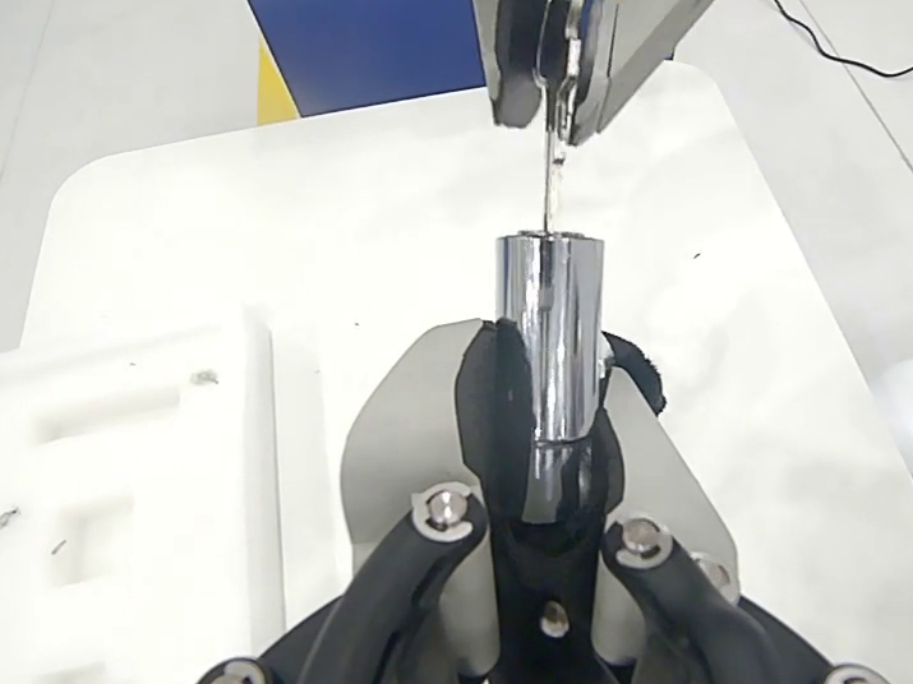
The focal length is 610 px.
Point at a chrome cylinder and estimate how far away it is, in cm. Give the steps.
Pixel: (557, 266)
Endpoints: (547, 521), (550, 233)
Span in the image = √((550 − 547)² + (521 − 233)²) = 288 px
True span ≈ 5.1 cm
Depth = focal length × true span ÷ span in the image = 610 × 5.1 ÷ 288 = 10.8 cm
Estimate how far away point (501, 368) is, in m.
0.112
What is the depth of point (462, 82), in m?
0.600
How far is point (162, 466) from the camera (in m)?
0.366
